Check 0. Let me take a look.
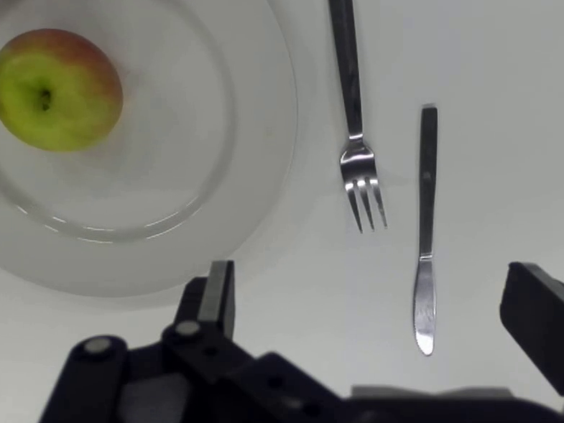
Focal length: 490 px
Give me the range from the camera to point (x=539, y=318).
14.0 cm

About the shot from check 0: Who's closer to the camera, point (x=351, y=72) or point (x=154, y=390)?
Point (x=154, y=390)

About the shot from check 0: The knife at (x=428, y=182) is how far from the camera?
36.5 cm

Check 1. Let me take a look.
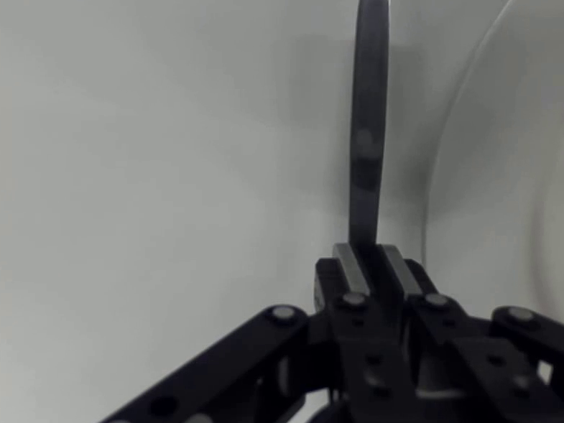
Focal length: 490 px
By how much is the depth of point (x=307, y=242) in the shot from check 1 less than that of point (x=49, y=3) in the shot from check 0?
10.6 cm

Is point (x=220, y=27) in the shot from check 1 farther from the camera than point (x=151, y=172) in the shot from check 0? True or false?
False

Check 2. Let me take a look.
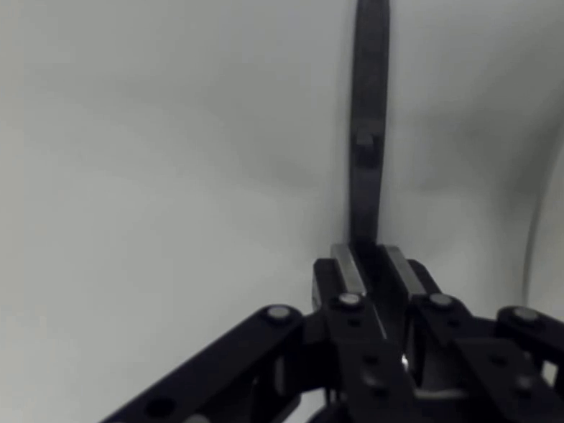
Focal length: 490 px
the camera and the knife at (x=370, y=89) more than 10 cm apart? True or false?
True

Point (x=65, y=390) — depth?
18.1 cm

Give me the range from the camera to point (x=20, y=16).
16.0 cm

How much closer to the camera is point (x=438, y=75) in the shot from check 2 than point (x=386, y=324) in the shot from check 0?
24.1 cm

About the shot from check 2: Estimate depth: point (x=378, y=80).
16.0 cm

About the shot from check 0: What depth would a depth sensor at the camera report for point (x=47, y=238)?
34.0 cm

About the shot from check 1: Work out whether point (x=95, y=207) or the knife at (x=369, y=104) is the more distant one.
Point (x=95, y=207)

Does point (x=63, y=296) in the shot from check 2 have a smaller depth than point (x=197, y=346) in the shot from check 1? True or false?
True

